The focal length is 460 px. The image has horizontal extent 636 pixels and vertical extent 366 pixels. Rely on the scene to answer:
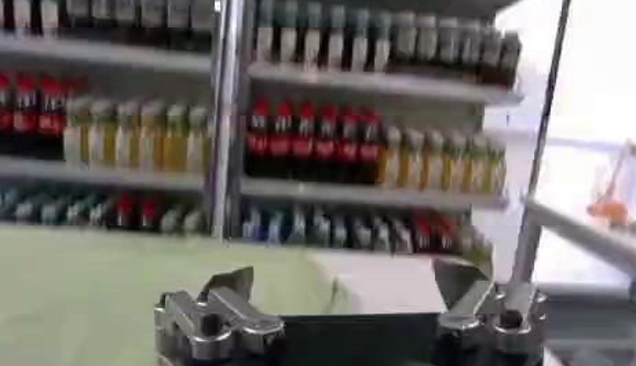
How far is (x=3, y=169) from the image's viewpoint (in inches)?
53.80

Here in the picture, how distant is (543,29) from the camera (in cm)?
189.0

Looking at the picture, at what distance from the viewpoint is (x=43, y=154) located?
1.41m

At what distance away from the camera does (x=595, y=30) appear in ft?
6.58

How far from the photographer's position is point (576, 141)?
7.004 ft

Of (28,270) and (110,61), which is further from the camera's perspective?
(110,61)

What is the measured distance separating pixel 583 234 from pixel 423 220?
22.82 inches

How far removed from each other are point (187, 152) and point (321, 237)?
496 millimetres

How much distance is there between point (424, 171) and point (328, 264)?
862 mm

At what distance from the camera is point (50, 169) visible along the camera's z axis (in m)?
1.38

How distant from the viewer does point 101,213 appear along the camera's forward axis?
1.46 metres

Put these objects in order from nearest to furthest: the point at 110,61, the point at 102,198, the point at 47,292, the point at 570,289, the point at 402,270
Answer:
the point at 47,292 < the point at 402,270 < the point at 110,61 < the point at 102,198 < the point at 570,289

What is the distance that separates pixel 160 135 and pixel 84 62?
0.45m

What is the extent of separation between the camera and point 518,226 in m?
2.04

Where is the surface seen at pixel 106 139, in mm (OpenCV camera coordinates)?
(-642, -132, 1409)

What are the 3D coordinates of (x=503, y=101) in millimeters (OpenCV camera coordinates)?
(612, -269, 1477)

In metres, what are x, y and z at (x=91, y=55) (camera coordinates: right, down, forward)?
(-0.672, -0.378, 1.373)

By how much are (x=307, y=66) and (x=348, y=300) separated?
991 mm

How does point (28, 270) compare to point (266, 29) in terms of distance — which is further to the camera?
point (266, 29)

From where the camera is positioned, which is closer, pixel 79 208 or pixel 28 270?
pixel 28 270

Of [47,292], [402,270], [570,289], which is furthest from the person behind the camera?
[570,289]

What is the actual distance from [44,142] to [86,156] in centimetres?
13.3

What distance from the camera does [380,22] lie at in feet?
4.65
